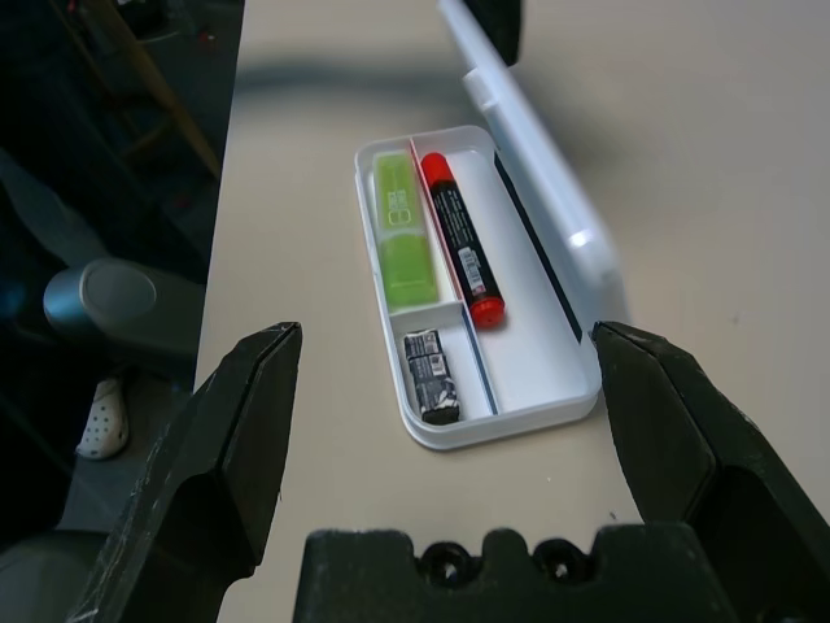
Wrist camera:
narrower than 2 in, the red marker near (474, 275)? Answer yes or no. yes
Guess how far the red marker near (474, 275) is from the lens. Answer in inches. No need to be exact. The depth is 10 in.
